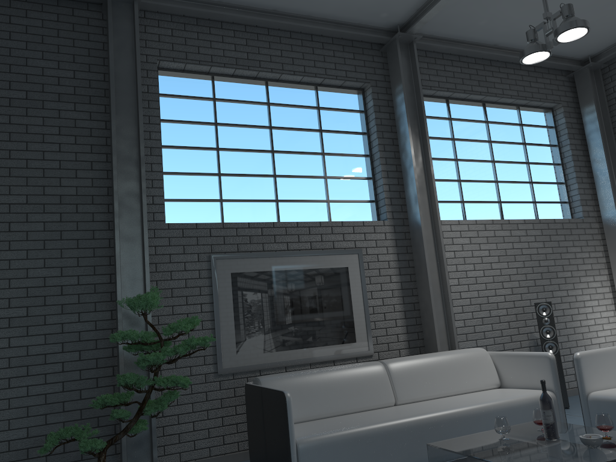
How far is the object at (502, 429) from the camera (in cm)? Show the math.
Edges: (502, 416), (502, 439)
Physical size ≈ 12.9 cm
Apparent size = 439 − 416 = 23 px
Focal length ≈ 530 px
Distance from the camera = focal length × physical size / apparent size = 530 × 12.9 / 23 = 297.3 cm
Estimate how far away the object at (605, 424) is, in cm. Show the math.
Edges: (605, 413), (605, 438)
Physical size ≈ 13.7 cm
Apparent size = 438 − 413 = 25 px
Distance from the camera = focal length × physical size / apparent size = 530 × 13.7 / 25 = 290.4 cm
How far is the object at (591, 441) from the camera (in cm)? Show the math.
Edges: (579, 439), (603, 439)
Physical size ≈ 11.8 cm
Apparent size = 603 − 579 = 24 px
Distance from the camera = focal length × physical size / apparent size = 530 × 11.8 / 24 = 260.6 cm
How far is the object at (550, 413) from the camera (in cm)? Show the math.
Edges: (542, 379), (552, 440)
Physical size ≈ 34.4 cm
Apparent size = √((552 − 542)² + (440 − 379)²) = 62 px
Distance from the camera = focal length × physical size / apparent size = 530 × 34.4 / 62 = 294.1 cm
